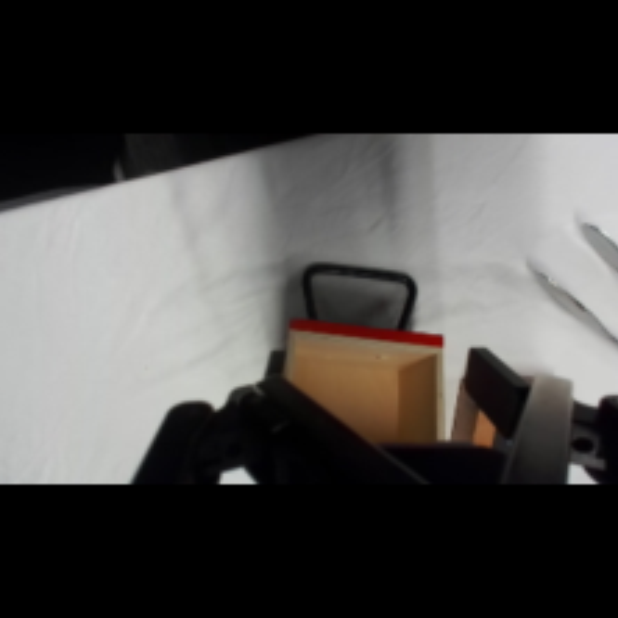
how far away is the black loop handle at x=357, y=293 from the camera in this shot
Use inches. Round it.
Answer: Close to 12 inches.
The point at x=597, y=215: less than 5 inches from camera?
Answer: no
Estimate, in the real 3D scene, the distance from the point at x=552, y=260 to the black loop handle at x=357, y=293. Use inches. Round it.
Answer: Estimated: 7 inches.
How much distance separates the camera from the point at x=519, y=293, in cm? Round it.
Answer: About 31 centimeters from the camera.
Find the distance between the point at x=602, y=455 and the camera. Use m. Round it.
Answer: Estimated at 0.10 meters.
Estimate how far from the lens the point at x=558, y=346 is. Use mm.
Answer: About 327 millimeters from the camera.
